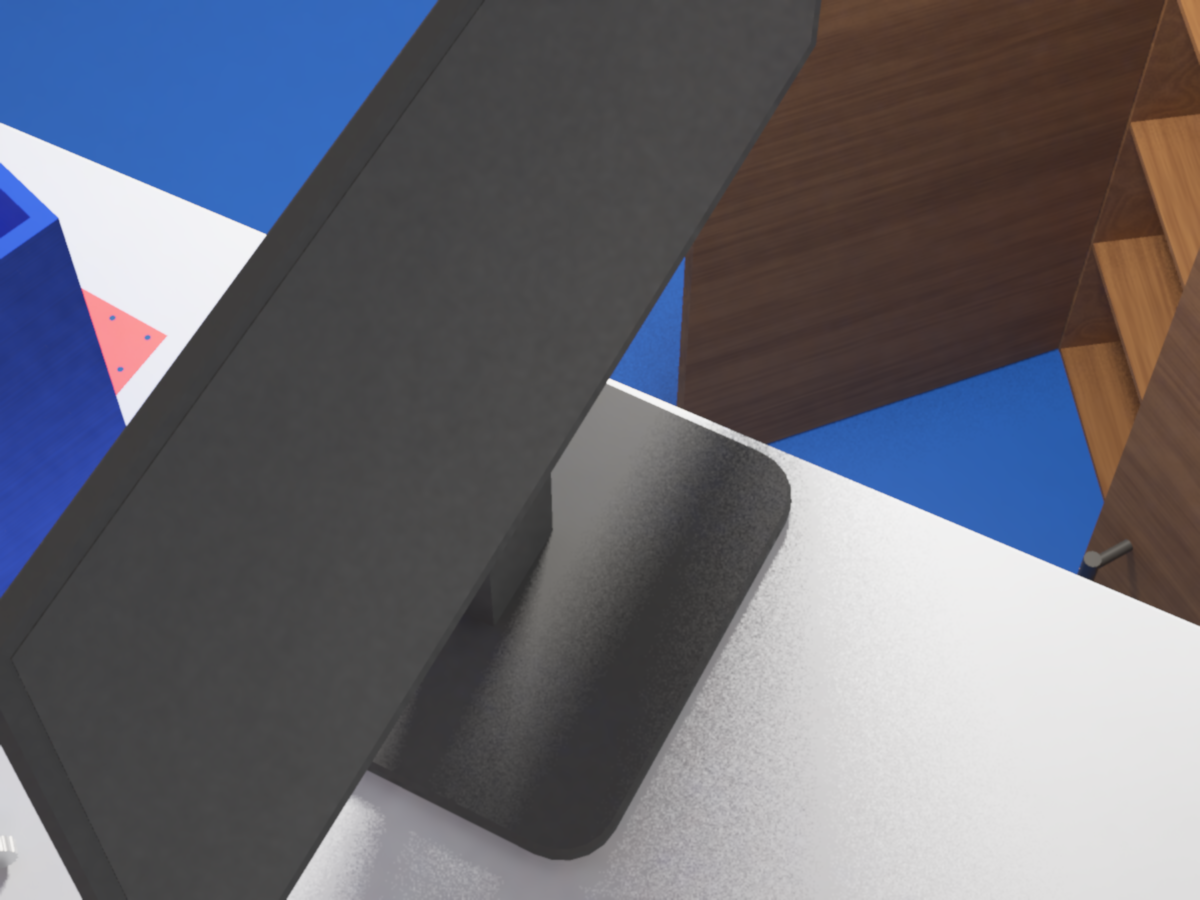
the monitor located at (x=416, y=475) distance to camera = 836 millimetres
Euclidean distance the monitor located at (x=416, y=475) to the spot at (x=638, y=615) = 252 millimetres
which farther the spot at (x=35, y=539) vs the spot at (x=622, y=381) = The spot at (x=622, y=381)
range the spot at (x=366, y=654) to the spot at (x=256, y=3) = 1513 millimetres
the spot at (x=366, y=654) vs the spot at (x=614, y=335) nearer = The spot at (x=366, y=654)
more distant: the spot at (x=1048, y=322) or the spot at (x=638, y=615) = The spot at (x=1048, y=322)
estimated 3D distance, the spot at (x=614, y=335) to the spot at (x=1048, y=322) = 1097 millimetres
